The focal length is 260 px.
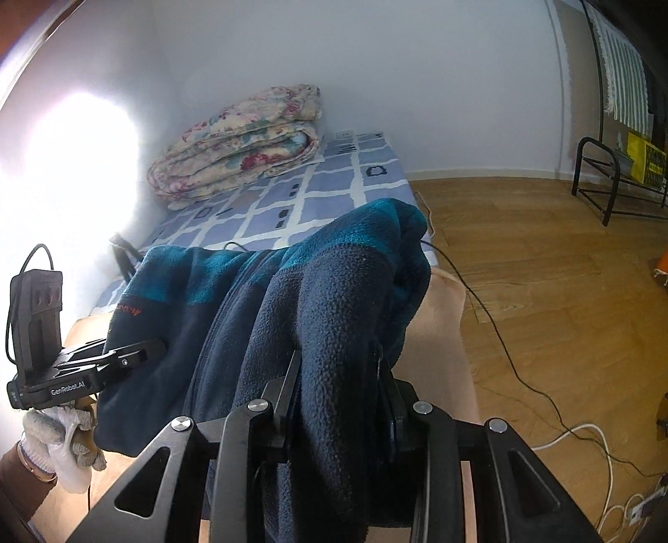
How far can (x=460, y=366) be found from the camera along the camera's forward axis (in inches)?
8.28

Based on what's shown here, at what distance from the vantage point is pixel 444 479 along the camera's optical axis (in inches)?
1.74

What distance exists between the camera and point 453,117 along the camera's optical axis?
1.044 metres

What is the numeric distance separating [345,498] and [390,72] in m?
1.428

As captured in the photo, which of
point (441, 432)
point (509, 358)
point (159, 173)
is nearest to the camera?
point (441, 432)

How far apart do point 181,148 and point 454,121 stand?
50.80 inches

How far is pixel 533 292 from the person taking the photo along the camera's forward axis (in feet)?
1.857

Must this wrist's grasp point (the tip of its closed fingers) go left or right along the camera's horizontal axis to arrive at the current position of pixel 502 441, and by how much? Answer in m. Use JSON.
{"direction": "right", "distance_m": 0.047}

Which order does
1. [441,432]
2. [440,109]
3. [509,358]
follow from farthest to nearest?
[440,109], [509,358], [441,432]

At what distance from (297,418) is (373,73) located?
54.47 inches

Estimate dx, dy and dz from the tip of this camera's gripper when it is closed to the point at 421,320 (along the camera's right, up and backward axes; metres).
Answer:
(0.090, 0.000, -0.127)

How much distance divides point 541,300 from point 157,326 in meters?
0.818

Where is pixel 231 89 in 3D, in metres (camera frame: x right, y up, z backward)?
(-0.515, 0.979, -0.934)

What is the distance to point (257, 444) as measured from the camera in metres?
0.063

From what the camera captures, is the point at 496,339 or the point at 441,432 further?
the point at 496,339

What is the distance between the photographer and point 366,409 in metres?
0.085

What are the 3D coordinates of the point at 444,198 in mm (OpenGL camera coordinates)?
(482, 382, -1013)

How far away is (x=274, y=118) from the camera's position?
2.174ft

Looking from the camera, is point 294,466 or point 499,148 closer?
point 294,466

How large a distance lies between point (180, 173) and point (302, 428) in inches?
38.28

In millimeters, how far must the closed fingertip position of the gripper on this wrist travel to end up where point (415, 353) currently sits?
127

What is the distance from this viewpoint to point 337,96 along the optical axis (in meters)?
1.012

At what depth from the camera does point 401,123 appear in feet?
3.604

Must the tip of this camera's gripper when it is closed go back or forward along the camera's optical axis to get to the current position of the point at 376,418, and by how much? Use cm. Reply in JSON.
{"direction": "back", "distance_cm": 4.6}

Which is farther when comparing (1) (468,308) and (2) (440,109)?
(2) (440,109)

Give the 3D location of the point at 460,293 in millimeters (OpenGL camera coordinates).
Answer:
(149, -9, -280)
